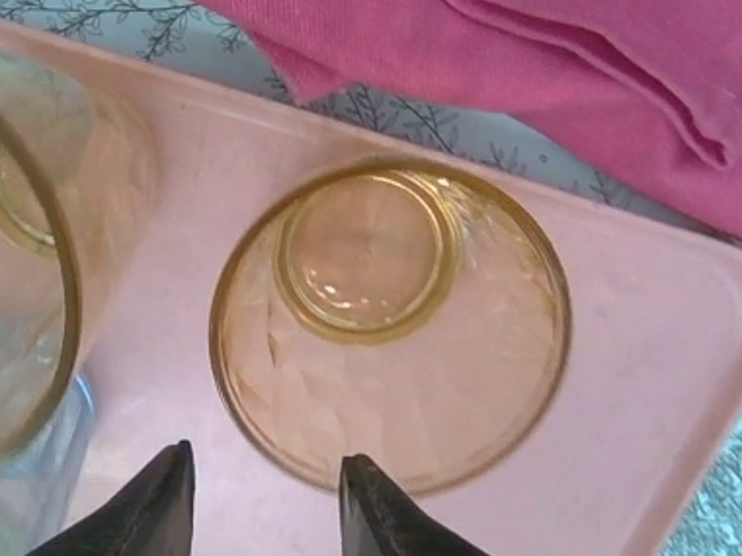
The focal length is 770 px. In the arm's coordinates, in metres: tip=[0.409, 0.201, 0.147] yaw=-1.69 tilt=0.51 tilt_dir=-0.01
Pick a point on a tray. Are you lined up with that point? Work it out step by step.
Tray: pixel (633, 420)
Going straight down, the gripper lands at: (293, 296)
Gap right in the picture ≈ 0.126 m
Gap up in the picture ≈ -0.047 m
Picture right, in the arm's axes = (cos(yaw), sin(yaw)) = (cos(-1.69), sin(-1.69)) = (-0.119, -0.993)
Picture up, in the arm's axes = (-sin(yaw), cos(yaw)) = (0.993, -0.119)
Move = gap right · picture right + gap up · picture up = 0.126 · (-0.119, -0.993) + (-0.047) · (0.993, -0.119) = (-0.062, -0.120) m
Target = tip + move = (0.409, 0.201) + (-0.062, -0.120) = (0.347, 0.081) m
Distance to move = √((-0.062)² + (-0.120)²) = 0.135 m
Lined up (within 0.02 m)? 0.135 ≥ 0.02, so no
